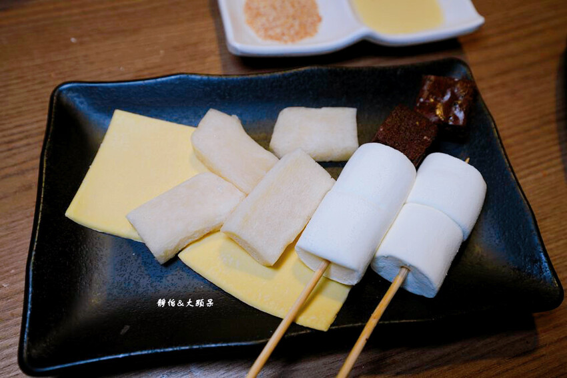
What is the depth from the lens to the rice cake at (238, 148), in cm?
24.1
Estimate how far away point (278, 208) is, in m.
0.215
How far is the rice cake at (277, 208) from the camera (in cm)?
22.1
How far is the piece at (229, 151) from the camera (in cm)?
24.1
